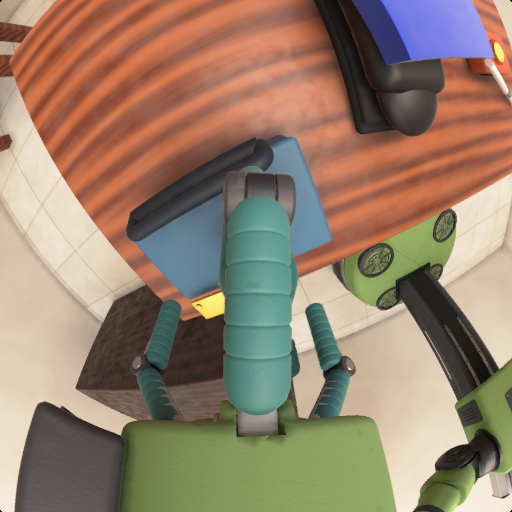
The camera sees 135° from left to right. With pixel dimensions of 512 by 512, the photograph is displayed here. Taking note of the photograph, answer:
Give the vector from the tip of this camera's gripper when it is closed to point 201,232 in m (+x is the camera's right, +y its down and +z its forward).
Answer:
(-0.056, -0.038, 0.111)

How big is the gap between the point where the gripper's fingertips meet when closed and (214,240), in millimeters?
130

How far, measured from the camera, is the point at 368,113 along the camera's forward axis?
0.204 metres

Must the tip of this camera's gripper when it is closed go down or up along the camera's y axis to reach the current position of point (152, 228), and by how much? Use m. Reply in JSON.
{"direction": "up", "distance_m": 0.037}

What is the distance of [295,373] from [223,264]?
8.6cm

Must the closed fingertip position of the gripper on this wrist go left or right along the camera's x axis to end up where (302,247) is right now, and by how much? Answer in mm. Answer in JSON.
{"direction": "right", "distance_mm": 64}

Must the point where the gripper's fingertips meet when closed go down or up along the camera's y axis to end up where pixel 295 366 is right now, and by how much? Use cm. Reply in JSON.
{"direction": "down", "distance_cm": 4.3}

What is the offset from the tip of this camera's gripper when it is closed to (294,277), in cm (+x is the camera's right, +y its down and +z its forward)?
(3.3, 0.3, 1.7)

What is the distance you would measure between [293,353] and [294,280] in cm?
5.5

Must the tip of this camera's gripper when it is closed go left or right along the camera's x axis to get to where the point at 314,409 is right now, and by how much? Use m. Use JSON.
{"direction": "right", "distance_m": 0.033}

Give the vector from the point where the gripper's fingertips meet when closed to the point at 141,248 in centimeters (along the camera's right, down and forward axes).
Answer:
(-13.7, -2.1, 11.7)

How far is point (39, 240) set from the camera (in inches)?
30.05

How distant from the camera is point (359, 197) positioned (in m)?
0.300

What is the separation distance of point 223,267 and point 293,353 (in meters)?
0.075

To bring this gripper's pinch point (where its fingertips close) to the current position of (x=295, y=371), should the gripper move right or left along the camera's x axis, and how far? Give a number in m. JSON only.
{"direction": "right", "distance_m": 0.027}

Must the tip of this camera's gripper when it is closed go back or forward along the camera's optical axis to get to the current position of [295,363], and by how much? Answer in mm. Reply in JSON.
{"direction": "back", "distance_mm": 32}

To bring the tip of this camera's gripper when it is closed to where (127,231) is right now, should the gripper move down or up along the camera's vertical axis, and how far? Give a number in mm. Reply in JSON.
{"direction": "up", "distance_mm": 36}

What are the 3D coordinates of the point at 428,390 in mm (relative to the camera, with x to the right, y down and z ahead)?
(937, 731, 753)

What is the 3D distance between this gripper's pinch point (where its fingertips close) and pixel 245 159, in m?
0.107

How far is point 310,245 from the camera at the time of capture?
26.5 centimetres
